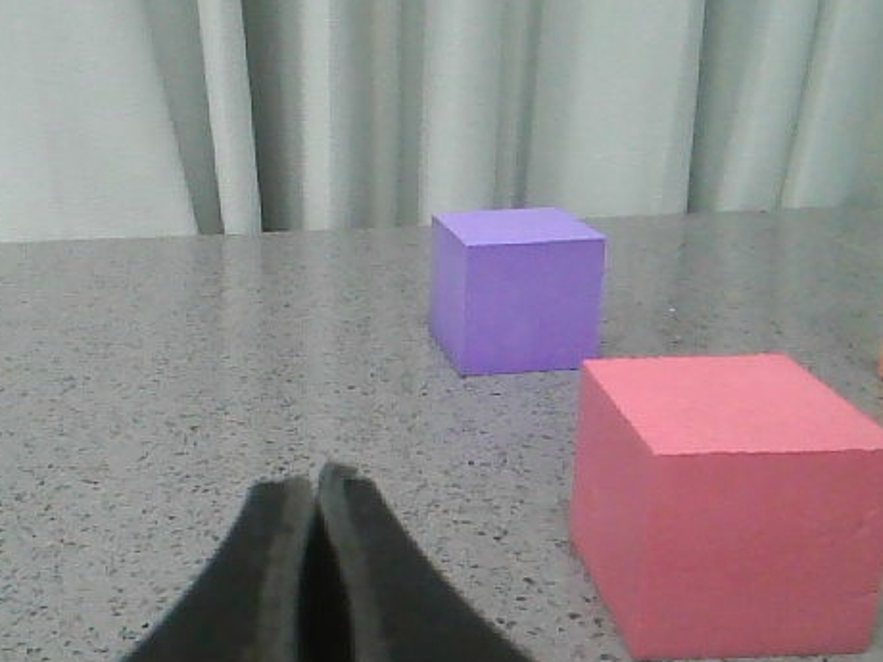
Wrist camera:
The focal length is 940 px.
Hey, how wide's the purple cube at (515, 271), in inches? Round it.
Roughly 3 in

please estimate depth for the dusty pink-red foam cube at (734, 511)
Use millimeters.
Roughly 225 mm

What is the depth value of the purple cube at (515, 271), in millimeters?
Roughly 397 mm

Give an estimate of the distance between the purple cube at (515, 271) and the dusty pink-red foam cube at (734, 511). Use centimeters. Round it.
Roughly 18 cm

